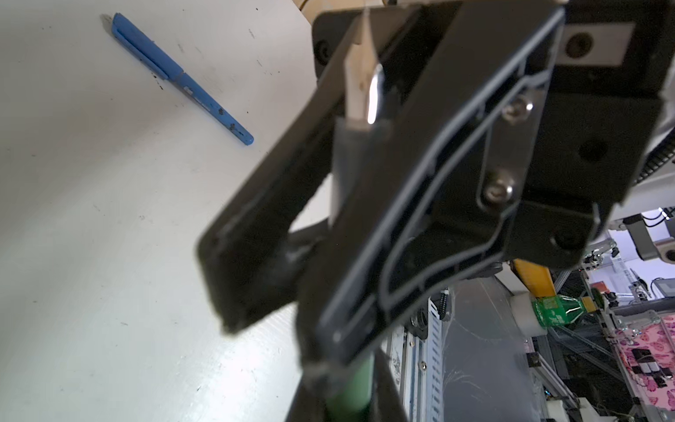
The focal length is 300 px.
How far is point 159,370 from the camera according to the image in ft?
0.612

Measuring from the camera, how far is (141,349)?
0.184 m

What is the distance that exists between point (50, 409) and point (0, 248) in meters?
0.080

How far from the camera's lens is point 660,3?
2.72 inches

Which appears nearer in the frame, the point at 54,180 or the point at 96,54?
the point at 54,180

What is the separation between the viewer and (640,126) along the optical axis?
77 millimetres

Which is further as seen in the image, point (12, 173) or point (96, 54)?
point (96, 54)

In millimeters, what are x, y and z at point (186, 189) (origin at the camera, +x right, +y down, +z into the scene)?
(-120, -16, 238)

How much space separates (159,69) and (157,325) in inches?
7.67

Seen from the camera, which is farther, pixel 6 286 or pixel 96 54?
pixel 96 54

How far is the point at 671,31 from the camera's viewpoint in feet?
0.226

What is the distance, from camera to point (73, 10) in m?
0.223

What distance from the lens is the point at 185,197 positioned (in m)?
0.235

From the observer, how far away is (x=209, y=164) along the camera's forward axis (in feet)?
0.856

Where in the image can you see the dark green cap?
[348, 403]

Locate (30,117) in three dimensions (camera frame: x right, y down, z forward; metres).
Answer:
(-0.186, -0.054, 0.183)

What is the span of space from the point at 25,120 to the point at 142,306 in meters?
0.126

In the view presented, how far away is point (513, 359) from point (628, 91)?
68.4 centimetres
